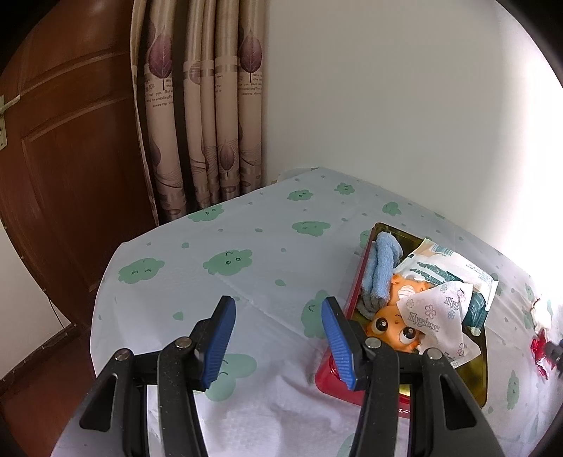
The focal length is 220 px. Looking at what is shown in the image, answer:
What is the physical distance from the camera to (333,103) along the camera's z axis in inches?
19.58

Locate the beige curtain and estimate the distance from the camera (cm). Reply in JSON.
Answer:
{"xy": [196, 105], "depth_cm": 49.9}

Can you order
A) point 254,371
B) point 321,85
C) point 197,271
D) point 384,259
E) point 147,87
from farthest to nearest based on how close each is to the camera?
point 321,85 > point 147,87 > point 197,271 > point 384,259 > point 254,371

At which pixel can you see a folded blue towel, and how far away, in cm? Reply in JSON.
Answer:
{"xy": [383, 267], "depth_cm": 21.4}

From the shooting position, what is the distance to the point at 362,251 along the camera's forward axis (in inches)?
12.58

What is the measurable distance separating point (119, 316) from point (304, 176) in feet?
1.662

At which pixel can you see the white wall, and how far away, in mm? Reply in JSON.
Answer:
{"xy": [387, 88], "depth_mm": 378}

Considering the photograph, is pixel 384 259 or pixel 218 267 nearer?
pixel 384 259

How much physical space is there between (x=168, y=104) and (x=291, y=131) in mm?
393

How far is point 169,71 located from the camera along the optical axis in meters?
0.382

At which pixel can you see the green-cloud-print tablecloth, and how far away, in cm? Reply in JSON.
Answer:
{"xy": [246, 246], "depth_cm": 30.2}

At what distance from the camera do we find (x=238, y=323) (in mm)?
204

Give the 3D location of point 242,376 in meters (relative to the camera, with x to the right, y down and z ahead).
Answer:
(-0.030, 0.116, 0.160)

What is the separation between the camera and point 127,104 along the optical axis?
1.263 feet

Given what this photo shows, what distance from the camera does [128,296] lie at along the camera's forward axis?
21.1cm

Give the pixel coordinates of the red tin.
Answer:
(355, 277)

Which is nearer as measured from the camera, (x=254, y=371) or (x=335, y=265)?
(x=254, y=371)

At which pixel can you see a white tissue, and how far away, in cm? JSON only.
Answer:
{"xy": [434, 313], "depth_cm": 15.1}

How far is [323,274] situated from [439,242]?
289 millimetres

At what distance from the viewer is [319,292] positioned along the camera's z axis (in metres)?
0.248

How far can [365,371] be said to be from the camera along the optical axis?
0.062 metres

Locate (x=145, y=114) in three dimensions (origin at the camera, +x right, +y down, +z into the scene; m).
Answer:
(-0.364, -0.355, 0.436)

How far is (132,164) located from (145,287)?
1.425 ft
